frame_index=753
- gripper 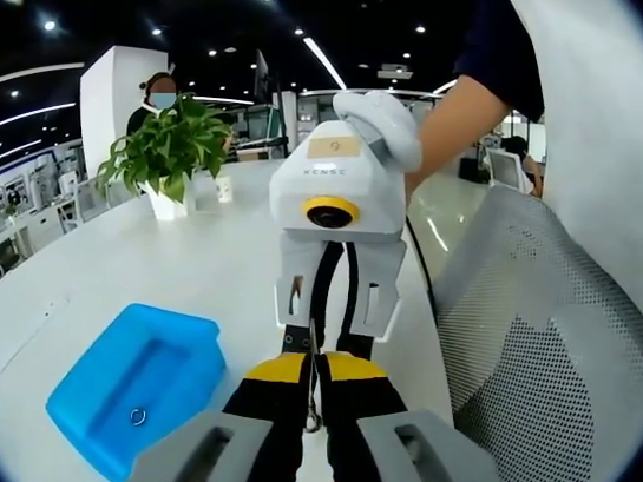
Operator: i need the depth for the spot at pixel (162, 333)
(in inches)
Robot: It's 8.2 inches away.
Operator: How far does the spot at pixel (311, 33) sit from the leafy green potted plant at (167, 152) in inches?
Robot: Around 156.3 inches.
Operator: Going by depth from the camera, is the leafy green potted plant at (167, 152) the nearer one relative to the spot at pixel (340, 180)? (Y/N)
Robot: N
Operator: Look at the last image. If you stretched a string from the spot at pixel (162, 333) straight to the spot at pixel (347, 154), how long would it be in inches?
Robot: Somewhere around 9.6 inches.
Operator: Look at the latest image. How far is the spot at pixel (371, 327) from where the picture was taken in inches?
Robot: That's 5.6 inches.
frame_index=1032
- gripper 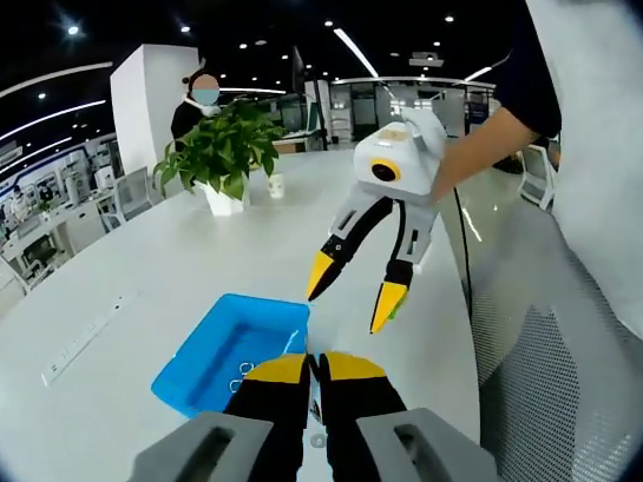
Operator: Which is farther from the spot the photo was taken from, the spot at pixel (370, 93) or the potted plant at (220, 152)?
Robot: The spot at pixel (370, 93) is deeper.
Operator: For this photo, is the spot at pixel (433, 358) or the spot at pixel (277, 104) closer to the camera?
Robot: It's the spot at pixel (433, 358).
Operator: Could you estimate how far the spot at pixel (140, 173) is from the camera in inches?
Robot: About 76.6 inches.
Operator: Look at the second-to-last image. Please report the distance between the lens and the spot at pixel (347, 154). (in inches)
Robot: Approximately 4.2 inches.
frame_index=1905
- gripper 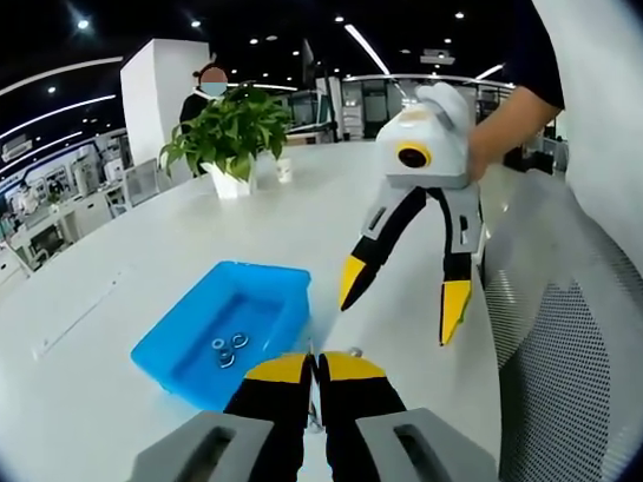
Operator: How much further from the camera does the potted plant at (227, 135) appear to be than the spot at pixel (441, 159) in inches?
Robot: The potted plant at (227, 135) is farther by 16.1 inches.
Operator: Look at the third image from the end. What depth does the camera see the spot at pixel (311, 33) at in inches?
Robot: Close to 114.8 inches.
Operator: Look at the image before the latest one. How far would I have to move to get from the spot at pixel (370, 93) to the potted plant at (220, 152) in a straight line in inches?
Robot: Close to 219.7 inches.
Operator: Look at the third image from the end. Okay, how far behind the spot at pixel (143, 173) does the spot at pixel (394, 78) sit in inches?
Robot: Roughly 167.8 inches.
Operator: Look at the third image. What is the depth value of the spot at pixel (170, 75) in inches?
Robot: Roughly 87.9 inches.
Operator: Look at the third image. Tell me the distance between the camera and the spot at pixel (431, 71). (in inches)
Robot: It's 170.7 inches away.
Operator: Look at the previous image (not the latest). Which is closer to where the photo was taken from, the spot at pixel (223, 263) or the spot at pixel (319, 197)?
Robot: Going with the spot at pixel (223, 263).
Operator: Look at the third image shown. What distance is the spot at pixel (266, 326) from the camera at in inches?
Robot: Around 10.1 inches.
